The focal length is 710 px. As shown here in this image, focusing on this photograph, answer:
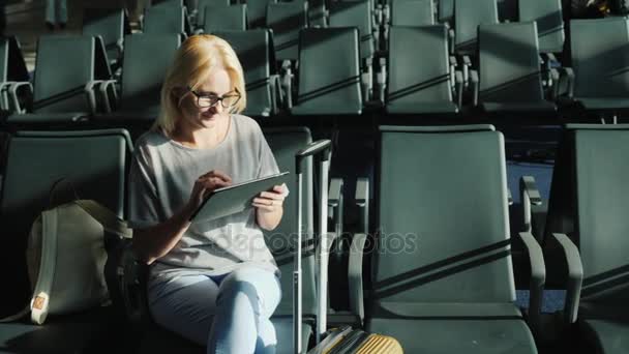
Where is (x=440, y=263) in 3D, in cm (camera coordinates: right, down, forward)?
(37, 26, 210)

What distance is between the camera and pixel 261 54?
441cm

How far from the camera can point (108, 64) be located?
15.4ft

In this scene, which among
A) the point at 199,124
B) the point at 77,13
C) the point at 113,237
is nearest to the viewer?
the point at 199,124

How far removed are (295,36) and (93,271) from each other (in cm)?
394

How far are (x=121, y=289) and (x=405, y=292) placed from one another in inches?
31.9

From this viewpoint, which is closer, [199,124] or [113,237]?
[199,124]

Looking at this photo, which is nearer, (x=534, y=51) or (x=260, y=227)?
(x=260, y=227)

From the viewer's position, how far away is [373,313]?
6.64ft

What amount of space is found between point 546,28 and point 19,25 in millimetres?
8540

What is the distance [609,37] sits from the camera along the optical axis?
4270 mm

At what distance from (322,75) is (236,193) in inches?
119

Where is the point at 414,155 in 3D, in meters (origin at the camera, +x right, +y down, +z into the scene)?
(0.30, -0.06, 2.13)

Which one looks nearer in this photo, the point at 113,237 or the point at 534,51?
the point at 113,237

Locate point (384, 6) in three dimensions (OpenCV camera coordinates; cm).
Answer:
(70, -170, 705)

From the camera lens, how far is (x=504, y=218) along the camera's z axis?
6.87ft

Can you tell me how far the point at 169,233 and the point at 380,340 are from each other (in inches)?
22.3

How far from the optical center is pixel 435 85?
4.24m

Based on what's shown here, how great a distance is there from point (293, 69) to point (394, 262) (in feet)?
11.6

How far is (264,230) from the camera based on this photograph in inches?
81.4

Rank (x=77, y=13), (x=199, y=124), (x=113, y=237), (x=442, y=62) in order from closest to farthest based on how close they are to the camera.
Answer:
(x=199, y=124) → (x=113, y=237) → (x=442, y=62) → (x=77, y=13)

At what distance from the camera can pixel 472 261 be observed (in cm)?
208

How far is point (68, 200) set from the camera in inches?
80.4
